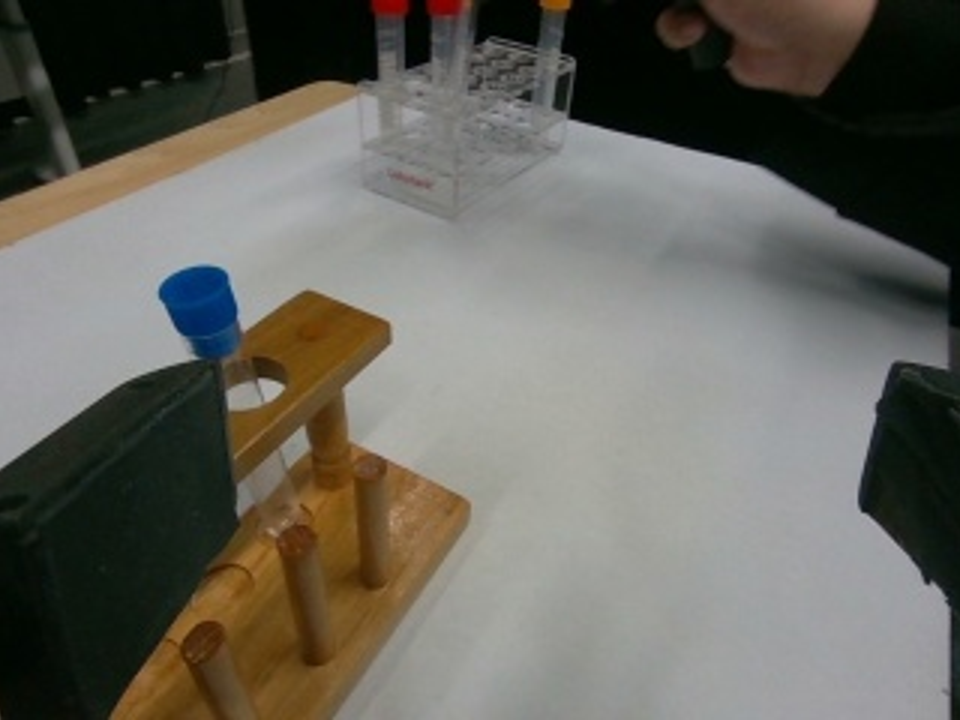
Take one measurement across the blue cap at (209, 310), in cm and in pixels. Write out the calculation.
Actual size ≈ 1.4 cm
Edge pixels: (174, 322), (234, 302)
Apparent size = √((234 - 174)² + (322 - 302)²) = 63 px
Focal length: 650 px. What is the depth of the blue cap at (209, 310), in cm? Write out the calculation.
Distance from the camera = focal length · actual size / apparent size = 650 · 1.4 / 63 = 14.4 cm
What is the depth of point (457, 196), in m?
0.432
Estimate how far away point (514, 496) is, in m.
0.266
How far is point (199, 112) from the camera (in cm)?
213.6
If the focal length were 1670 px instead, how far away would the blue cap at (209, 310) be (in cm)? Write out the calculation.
Distance from the camera = focal length · actual size / apparent size = 1670 · 1.4 / 63 = 37.1 cm
